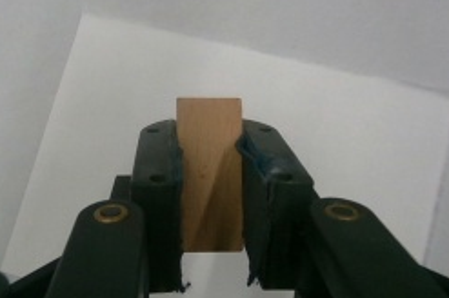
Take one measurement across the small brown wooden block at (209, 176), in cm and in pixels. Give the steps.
Actual span: about 4.0 cm
Edge pixels: (209, 99), (209, 251)
Span in the image = 251 - 99 = 152 px
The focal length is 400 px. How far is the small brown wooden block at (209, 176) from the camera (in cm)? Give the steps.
Distance from the camera = focal length * actual span / span in the image = 400 * 4.0 / 152 = 10.5 cm
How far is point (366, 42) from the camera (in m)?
0.149
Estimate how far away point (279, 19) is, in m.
0.152
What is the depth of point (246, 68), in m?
0.151
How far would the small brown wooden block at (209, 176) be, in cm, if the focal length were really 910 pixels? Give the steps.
Distance from the camera = focal length * actual span / span in the image = 910 * 4.0 / 152 = 23.9 cm
